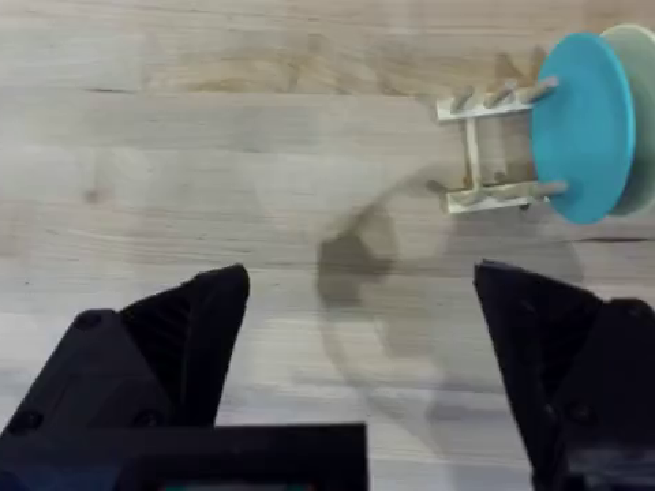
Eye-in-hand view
Say the depth of the teal plate @ (581, 126). Roughly is fine. Reply in plain English.
Roughly 29 cm.
Checking: how far is pixel (145, 254) from my camera right now? Roughly is fine. Reply in plain English.
It's roughly 41 cm from the lens.
How distant is the teal plate @ (581, 126) from the rack @ (496, 150)? Roughly is fine. Reply in plain English.
They're about 8 cm apart.
Distance of pixel (536, 23) from the lens? Roughly is fine. Reply in plain English.
The camera is 36 cm from pixel (536, 23).
camera to the rack @ (496, 150) distance pls
Roughly is fine. Reply in plain English.
It's roughly 36 cm from the lens.
What is the Euclidean distance between pixel (145, 254) and the pale cream plate @ (654, 111)? Roughly is fine. Reply in plain English.
That's roughly 36 cm.
Compute the norm of the vector from pixel (304, 157) to pixel (520, 146). Roughly is fine. Reply in plain English.
It's about 16 cm.
